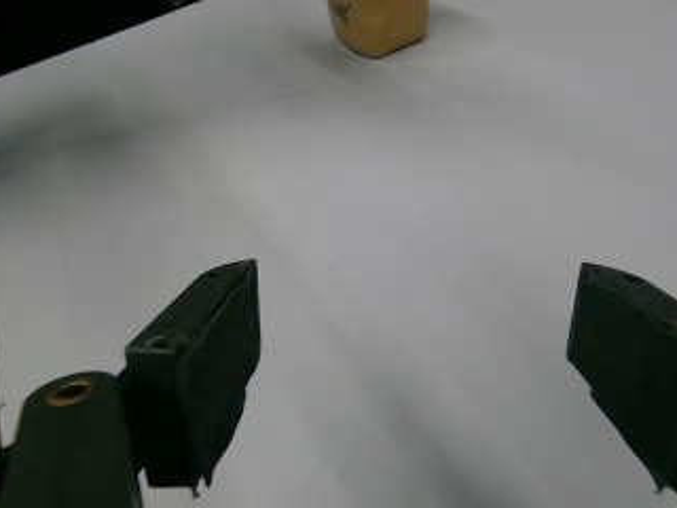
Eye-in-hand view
Which is at a greater distance from the camera, the surface at (195, 261) or the surface at (565, 28)? Return JSON. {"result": "surface at (565, 28)"}
Of the surface at (358, 367) and the surface at (470, 242), which has the smaller depth? Return JSON. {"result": "surface at (358, 367)"}
how far the surface at (635, 405) from the surface at (358, 367)
(in centimetres) Return JSON. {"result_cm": 12.1}
Say the depth of the surface at (113, 45). (in centimetres) Return JSON. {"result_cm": 49.2}
What is the direct line distance between the surface at (195, 261) and the surface at (193, 363) in centimetres? Return JSON. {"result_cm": 18.8}
the depth at the surface at (193, 363) in centimetres? Return JSON. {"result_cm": 7.0}
the depth at the surface at (635, 405) in centimetres? Return JSON. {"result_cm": 7.5}
